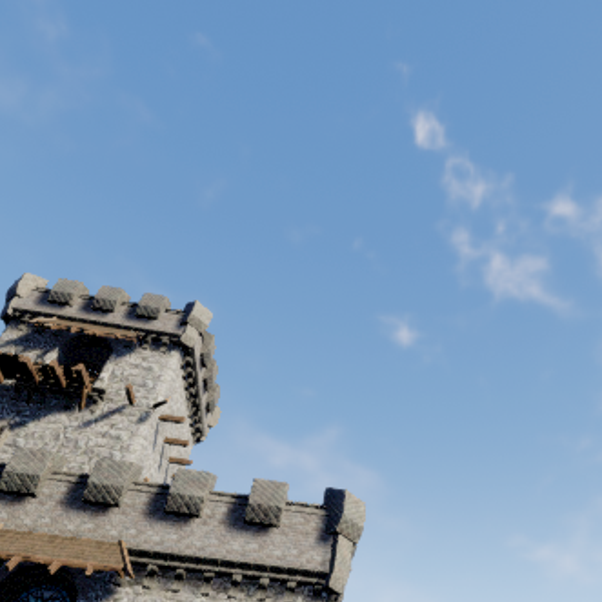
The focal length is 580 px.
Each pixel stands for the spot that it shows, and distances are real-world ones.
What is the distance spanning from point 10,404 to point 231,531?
1714cm

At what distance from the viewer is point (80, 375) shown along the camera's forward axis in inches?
1301

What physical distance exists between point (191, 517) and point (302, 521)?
422cm

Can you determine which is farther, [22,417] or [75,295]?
[75,295]

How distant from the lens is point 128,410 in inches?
1326

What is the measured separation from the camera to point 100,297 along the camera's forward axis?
38.9 meters

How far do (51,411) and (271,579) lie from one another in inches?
695

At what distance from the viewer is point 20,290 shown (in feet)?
129

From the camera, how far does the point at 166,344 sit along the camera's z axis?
122ft

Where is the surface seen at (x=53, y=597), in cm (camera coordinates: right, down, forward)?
(-868, 1086, 2155)

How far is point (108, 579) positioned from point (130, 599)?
3.76 feet

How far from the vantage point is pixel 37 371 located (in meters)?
34.0

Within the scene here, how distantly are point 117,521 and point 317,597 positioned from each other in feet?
26.4

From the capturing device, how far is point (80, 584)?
21.0m

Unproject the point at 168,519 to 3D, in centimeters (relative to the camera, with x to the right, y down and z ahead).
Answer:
(-491, 856, 2260)

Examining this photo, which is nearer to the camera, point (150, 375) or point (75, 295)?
point (150, 375)

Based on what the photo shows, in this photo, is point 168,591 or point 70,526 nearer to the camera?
point 168,591

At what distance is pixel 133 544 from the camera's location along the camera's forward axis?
21.8 meters

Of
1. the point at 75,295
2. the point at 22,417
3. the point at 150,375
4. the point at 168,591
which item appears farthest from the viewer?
the point at 75,295

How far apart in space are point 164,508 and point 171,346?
15.8 meters

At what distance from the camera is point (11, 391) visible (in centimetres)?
3438

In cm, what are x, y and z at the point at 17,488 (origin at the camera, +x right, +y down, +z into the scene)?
(-1025, 726, 2321)

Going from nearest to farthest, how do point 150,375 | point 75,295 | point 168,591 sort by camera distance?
1. point 168,591
2. point 150,375
3. point 75,295
